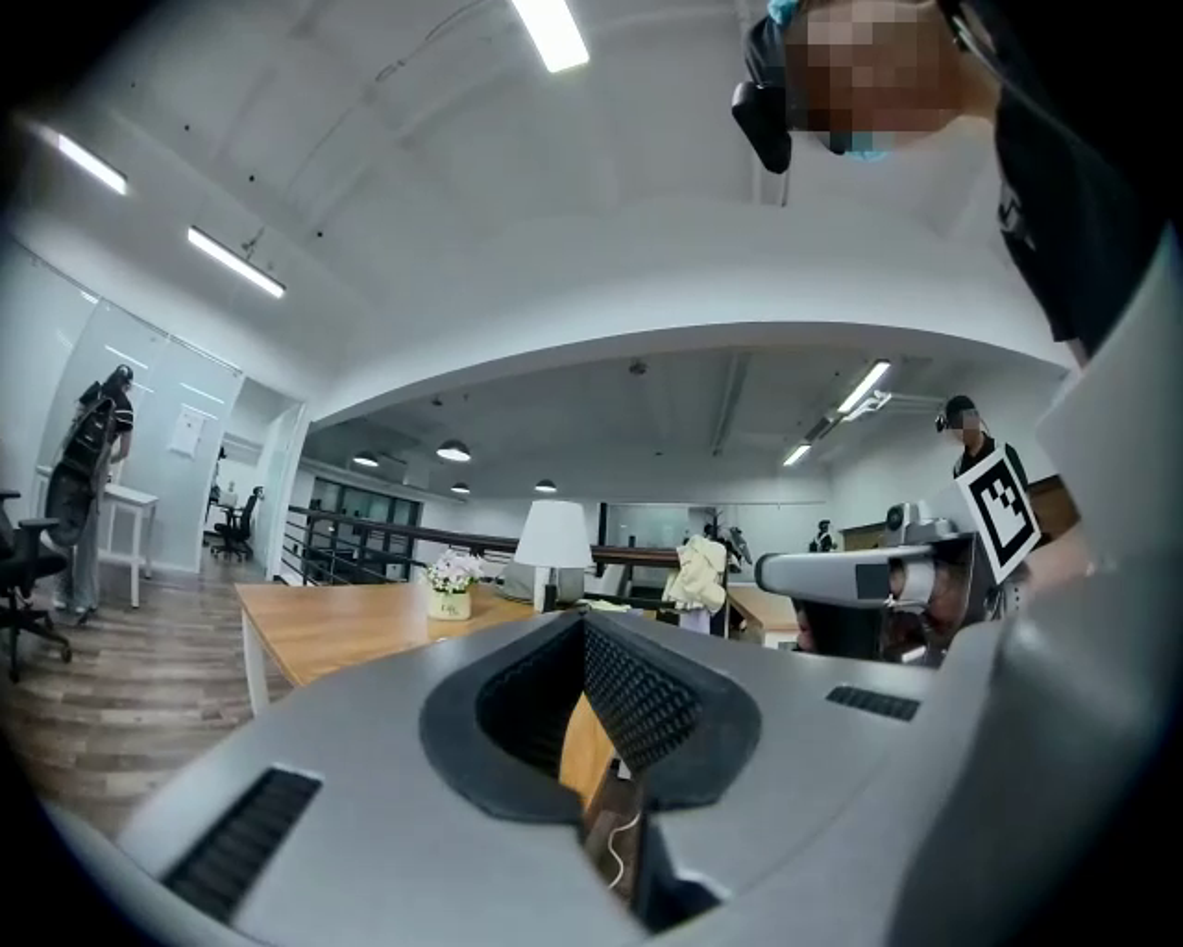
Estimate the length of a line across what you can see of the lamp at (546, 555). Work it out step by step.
Real span ≈ 18.2 cm
Endpoints: (516, 561), (587, 548)
Apparent span = √((587 - 516)² + (561 - 548)²) = 72 px
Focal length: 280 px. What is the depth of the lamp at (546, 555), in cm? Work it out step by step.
Distance = focal length · real span / apparent span = 280 · 18.2 / 72 = 70.8 cm
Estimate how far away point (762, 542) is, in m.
5.028
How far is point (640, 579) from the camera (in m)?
5.991
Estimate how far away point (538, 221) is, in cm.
206.2
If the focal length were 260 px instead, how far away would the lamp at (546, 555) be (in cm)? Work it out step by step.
Distance = focal length · real span / apparent span = 260 · 18.2 / 72 = 65.7 cm
